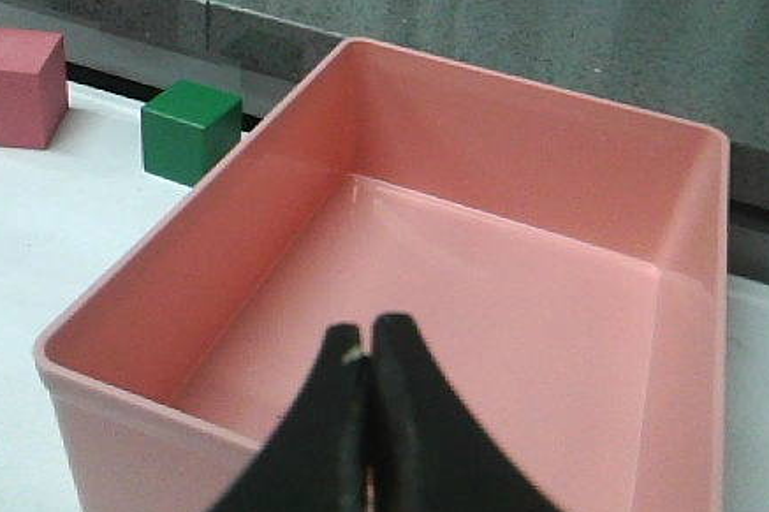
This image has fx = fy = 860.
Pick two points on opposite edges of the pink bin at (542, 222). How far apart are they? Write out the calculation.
Physical size ~ 25.6 cm
Edges: (96, 286), (723, 328)
Apparent size = sqrt((723 - 96)**2 + (328 - 286)**2) = 628 px
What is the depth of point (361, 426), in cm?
8.7
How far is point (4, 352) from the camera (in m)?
0.437
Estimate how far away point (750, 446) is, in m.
0.441
